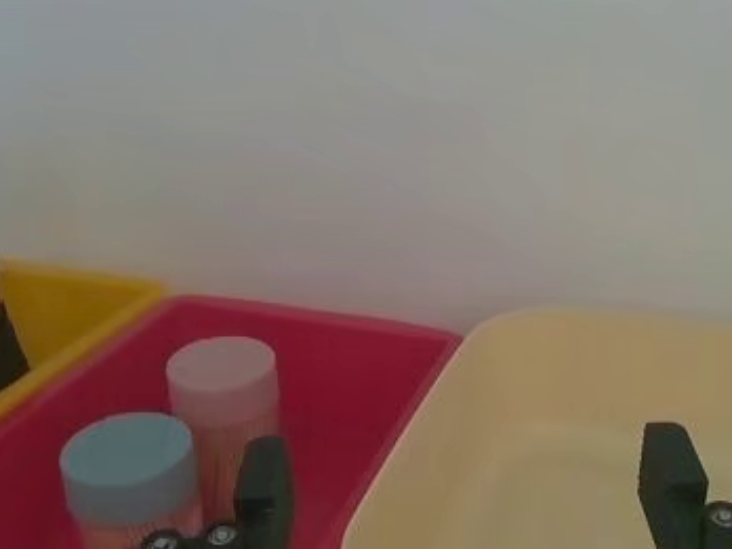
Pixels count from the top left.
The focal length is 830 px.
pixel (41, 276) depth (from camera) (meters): 0.53
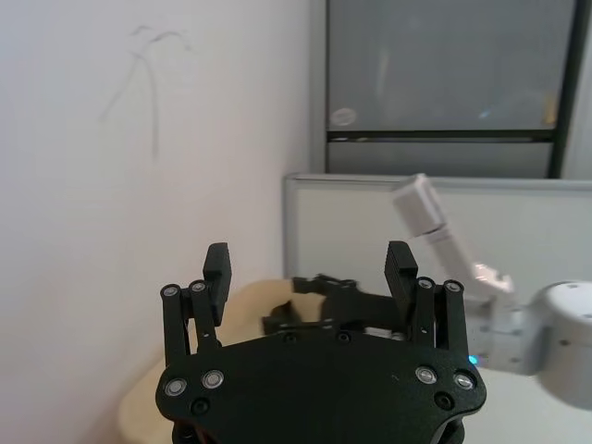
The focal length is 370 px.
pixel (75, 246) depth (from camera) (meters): 0.35
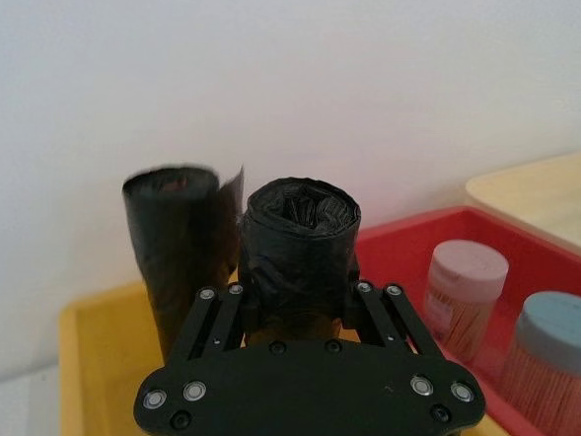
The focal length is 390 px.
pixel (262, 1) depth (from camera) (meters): 0.28
